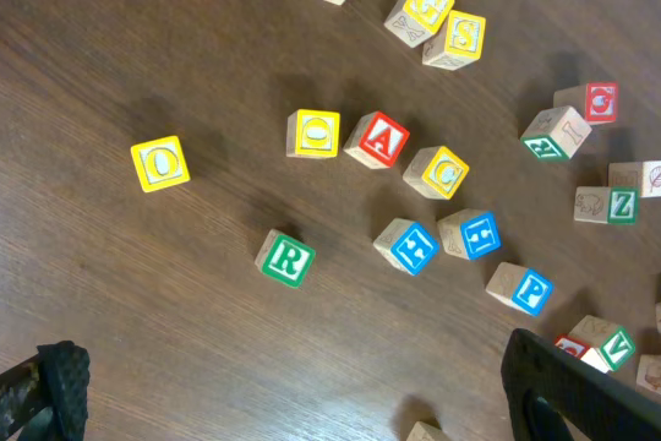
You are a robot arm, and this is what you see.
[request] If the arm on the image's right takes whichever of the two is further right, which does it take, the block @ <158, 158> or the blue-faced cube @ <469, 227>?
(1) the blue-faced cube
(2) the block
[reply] 1
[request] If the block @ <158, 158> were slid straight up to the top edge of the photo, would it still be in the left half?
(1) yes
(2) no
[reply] 1
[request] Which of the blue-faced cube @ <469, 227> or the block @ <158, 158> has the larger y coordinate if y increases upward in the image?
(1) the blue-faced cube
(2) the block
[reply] 2
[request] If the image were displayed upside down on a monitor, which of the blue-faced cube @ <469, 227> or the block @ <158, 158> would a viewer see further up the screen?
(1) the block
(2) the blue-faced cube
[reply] 2
